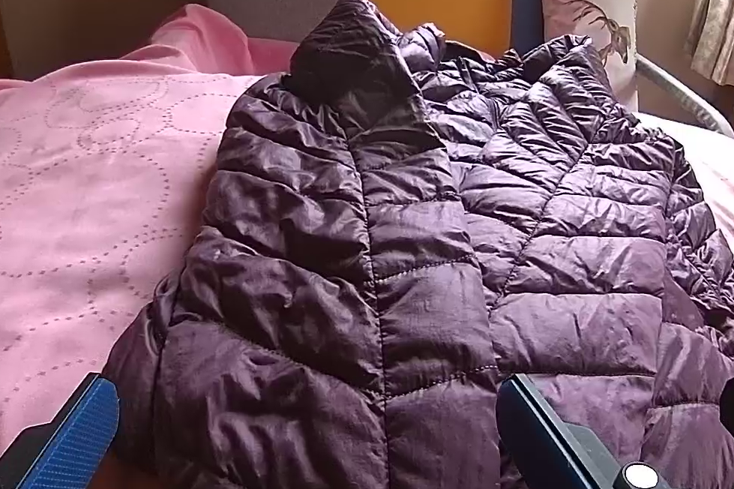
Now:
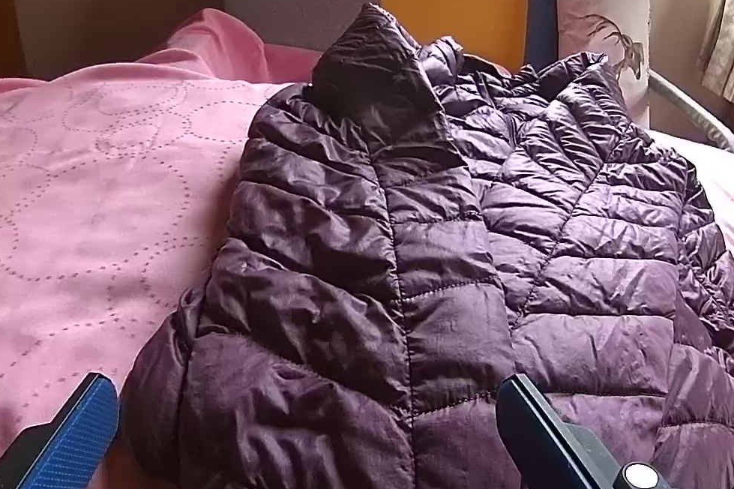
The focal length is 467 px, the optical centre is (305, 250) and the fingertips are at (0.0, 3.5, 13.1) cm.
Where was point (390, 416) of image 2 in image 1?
[362, 400]
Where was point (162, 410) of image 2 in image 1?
[137, 399]
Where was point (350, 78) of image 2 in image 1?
[327, 65]
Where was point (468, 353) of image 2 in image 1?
[443, 333]
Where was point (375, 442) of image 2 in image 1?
[346, 427]
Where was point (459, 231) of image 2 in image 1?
[435, 211]
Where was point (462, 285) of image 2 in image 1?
[437, 265]
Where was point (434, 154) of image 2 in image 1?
[411, 136]
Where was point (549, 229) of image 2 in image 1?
[531, 209]
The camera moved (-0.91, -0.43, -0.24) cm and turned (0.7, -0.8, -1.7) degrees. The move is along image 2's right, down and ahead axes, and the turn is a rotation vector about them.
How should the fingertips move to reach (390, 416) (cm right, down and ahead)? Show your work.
In image 1: (362, 400)
Lens distortion: too large to triangulate
Depth ≈ 14.2 cm
Right of the camera ≈ 2.7 cm
Down from the camera ≈ 5.3 cm
From the fingertips = (right, down, depth) - fingertips = (2.7, 5.3, 14.2) - (0.0, 3.5, 13.1) = (2.7, 1.8, 1.1) cm
Between the fingers? no
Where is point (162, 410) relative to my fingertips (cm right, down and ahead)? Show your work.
In image 1: (137, 399)
Lens distortion: too large to triangulate
Depth ≈ 17.6 cm
Right of the camera ≈ -5.8 cm
Down from the camera ≈ 6.5 cm
From the fingertips = (right, down, depth) - fingertips = (-5.8, 6.5, 17.6) - (0.0, 3.5, 13.1) = (-5.8, 3.0, 4.5) cm
Between the fingers? no
